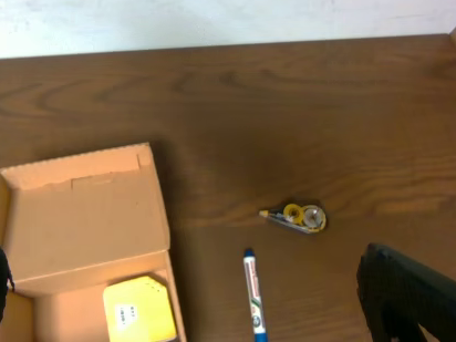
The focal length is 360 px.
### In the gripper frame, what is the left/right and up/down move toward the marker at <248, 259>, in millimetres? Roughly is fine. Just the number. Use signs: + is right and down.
(+90, +277)

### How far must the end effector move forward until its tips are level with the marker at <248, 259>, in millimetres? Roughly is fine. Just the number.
305

